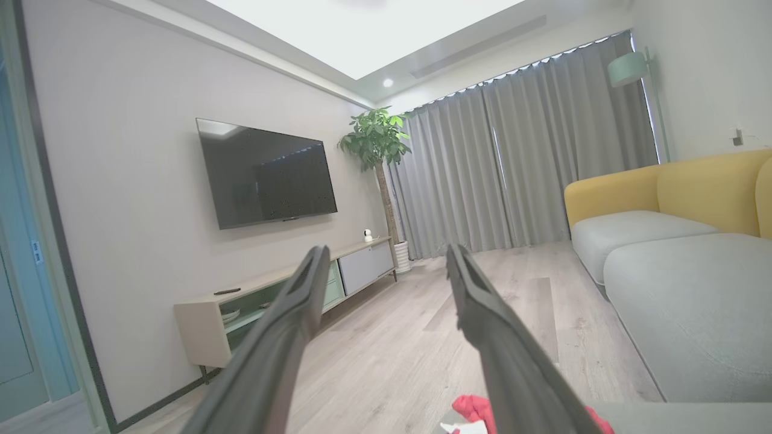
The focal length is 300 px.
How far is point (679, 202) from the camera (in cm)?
185.1
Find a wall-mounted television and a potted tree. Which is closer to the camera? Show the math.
Wall-mounted television: pixel (265, 174), depth ≈ 222.4 cm
Potted tree: pixel (375, 138), depth ≈ 325.8 cm
Comparison: 222.4 < 325.8
Answer: wall-mounted television
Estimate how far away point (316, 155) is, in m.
2.735
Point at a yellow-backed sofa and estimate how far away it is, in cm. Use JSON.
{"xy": [694, 192], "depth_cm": 163.8}
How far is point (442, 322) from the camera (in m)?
1.868
